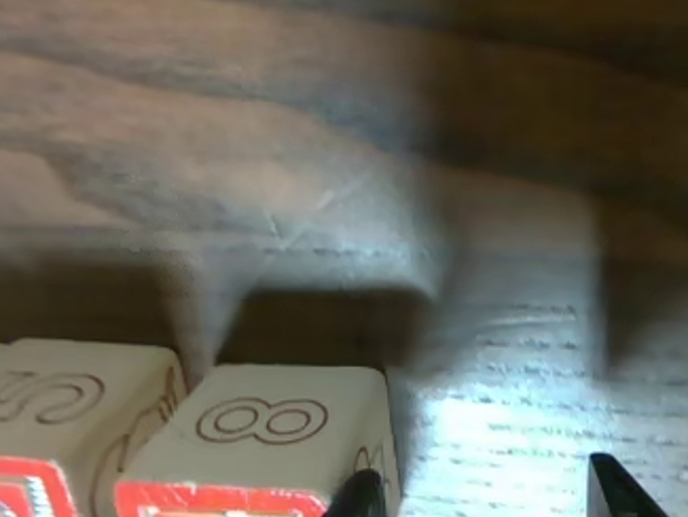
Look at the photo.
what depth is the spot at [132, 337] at 5 inches
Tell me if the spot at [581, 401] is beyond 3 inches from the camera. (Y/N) Y
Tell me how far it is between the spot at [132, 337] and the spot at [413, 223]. 2 inches
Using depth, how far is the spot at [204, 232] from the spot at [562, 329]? 2 inches
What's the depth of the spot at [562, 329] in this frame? 4 inches
